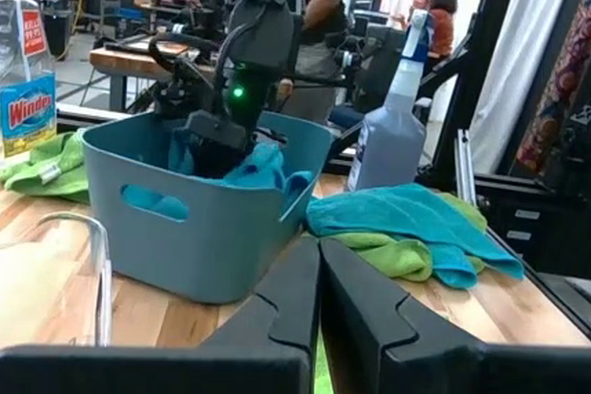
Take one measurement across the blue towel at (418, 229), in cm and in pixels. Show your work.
Real span ≈ 24.3 cm
Edge pixels: (331, 197), (522, 268)
Span in the image = √((522 - 331)² + (268 - 197)²) = 204 px
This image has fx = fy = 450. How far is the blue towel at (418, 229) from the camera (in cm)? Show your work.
Depth = focal length · real span / span in the image = 450 · 24.3 / 204 = 53.6 cm
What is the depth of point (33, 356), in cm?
3.4
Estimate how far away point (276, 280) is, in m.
0.080
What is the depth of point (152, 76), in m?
1.704
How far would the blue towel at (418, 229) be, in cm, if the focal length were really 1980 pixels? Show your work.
Depth = focal length · real span / span in the image = 1980 · 24.3 / 204 = 235.9 cm
